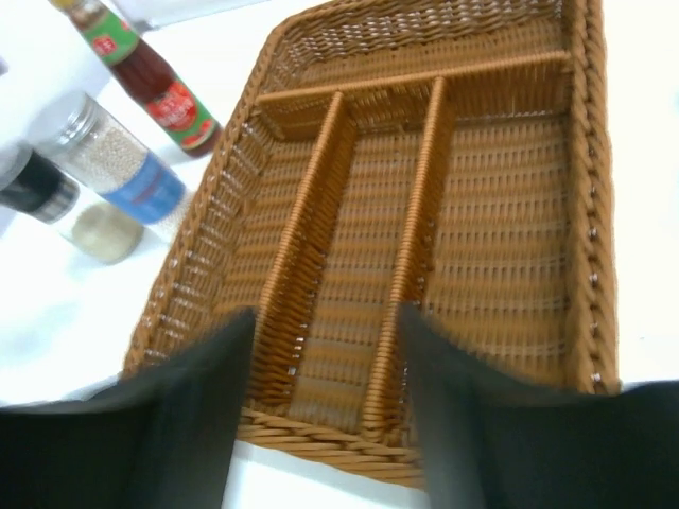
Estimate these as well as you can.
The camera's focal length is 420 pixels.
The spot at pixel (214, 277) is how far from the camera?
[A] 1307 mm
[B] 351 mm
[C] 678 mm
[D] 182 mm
[B] 351 mm
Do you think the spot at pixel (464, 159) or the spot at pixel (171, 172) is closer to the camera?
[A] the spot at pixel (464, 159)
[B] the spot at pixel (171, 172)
[A] the spot at pixel (464, 159)
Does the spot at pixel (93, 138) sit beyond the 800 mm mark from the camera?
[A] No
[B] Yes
[A] No
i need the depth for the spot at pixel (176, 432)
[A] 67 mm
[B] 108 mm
[A] 67 mm
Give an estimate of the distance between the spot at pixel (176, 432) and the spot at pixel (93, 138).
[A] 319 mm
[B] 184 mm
[A] 319 mm
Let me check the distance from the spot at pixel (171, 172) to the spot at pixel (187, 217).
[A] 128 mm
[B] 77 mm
[B] 77 mm
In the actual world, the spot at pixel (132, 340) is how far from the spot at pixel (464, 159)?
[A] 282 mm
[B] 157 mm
[A] 282 mm
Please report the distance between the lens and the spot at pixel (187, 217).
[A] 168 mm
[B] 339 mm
[B] 339 mm
